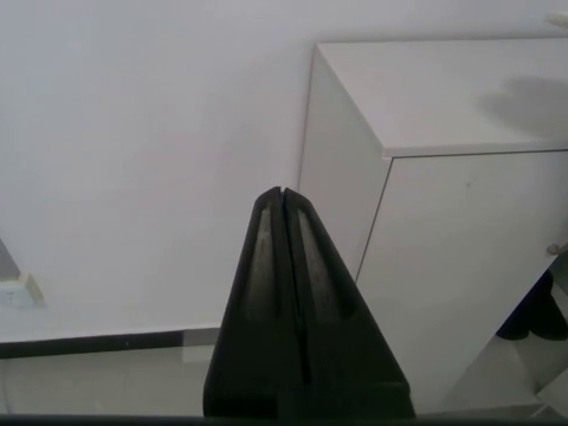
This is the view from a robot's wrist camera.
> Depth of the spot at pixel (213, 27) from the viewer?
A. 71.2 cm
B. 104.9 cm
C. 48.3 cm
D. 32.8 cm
C
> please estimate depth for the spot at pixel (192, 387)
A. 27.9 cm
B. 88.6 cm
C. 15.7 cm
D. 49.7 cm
B
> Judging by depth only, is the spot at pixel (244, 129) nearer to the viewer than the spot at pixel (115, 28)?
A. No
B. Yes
A
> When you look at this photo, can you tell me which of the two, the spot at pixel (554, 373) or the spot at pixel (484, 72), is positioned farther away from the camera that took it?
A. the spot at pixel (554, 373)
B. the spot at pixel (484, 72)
A
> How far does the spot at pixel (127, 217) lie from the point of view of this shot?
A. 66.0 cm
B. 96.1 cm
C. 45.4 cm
A
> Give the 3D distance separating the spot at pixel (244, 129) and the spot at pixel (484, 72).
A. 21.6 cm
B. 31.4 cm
B
